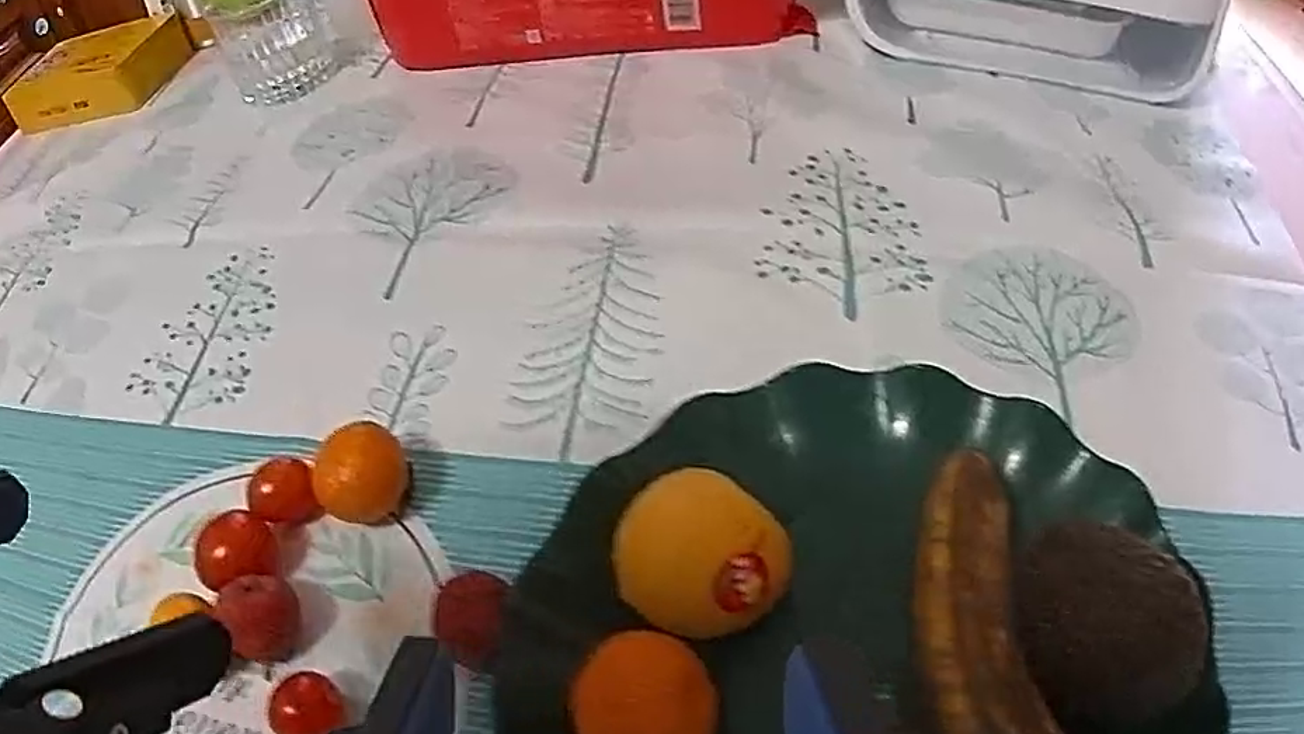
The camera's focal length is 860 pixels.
Q1. Is the breadth of the yellow stickered fruit at (703, 560) smaller than 2 cm? Reply YES or NO.
A1. NO

Q2. Could you figure out which of the browned banana and the yellow stickered fruit at (703, 560) is farther away? Tell me briefly.
A2. the yellow stickered fruit

